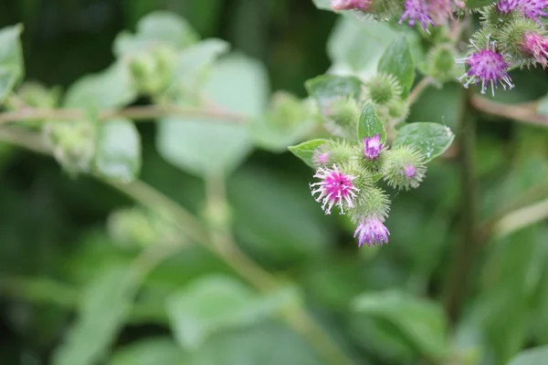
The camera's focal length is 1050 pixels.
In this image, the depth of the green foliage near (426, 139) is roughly 0.423m.
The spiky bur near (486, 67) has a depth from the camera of 0.399m.
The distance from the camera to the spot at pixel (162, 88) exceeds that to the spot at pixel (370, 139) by 0.211m.
